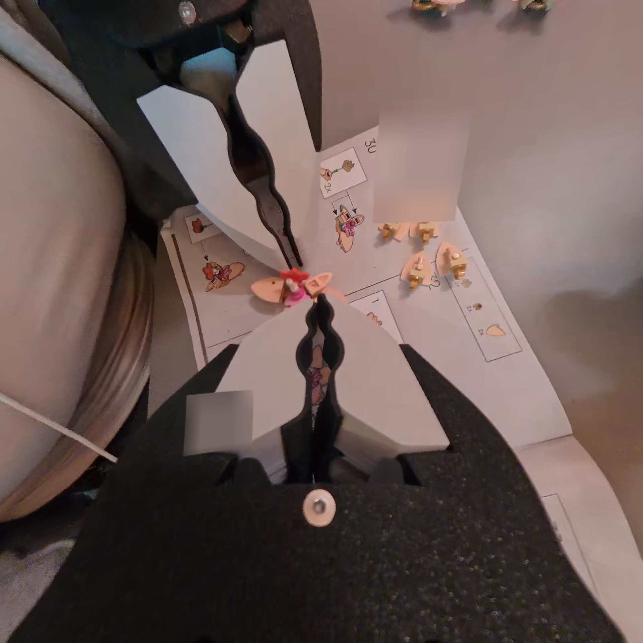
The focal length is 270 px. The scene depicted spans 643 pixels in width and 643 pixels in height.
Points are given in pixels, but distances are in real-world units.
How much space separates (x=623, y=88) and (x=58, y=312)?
330 mm

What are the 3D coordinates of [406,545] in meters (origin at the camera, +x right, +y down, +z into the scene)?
(0.014, 0.037, 0.045)

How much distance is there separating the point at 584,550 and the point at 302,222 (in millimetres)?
196

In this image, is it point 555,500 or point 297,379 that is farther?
point 555,500

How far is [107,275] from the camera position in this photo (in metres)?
0.174

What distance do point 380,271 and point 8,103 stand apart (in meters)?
0.202

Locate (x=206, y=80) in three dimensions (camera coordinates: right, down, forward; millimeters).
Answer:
(-52, -109, 122)

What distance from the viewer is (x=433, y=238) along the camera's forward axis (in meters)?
0.154

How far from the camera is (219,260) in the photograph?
0.178 m

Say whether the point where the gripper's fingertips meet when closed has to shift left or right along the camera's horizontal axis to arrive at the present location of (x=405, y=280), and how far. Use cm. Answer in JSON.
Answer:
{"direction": "right", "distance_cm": 4.9}

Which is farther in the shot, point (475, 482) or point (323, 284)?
point (323, 284)

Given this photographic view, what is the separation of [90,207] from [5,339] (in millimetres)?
88

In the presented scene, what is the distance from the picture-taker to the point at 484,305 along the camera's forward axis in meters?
0.143

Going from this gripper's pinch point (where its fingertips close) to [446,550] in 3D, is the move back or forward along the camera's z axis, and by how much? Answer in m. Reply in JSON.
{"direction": "back", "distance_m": 0.099}

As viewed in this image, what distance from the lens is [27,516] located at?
0.180 m

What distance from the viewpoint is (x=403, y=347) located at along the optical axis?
0.307 ft

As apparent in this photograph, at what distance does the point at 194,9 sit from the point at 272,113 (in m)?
0.038

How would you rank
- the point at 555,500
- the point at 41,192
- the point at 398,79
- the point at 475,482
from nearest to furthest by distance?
the point at 475,482 → the point at 555,500 → the point at 41,192 → the point at 398,79

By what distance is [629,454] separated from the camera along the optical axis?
121 millimetres

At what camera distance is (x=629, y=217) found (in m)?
0.136

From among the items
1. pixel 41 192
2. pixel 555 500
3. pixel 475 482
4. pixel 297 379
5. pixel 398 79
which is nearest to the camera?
pixel 475 482

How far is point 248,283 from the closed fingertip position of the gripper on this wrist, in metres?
0.055

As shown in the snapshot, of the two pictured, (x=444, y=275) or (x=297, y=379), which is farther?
(x=444, y=275)

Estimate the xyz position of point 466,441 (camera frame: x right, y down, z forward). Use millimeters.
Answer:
(35, 29, 65)

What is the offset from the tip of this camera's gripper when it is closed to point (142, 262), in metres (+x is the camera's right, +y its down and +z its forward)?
(-0.144, -0.038, 0.077)

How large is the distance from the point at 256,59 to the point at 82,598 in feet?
0.529

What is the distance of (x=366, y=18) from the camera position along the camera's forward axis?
7.40 inches
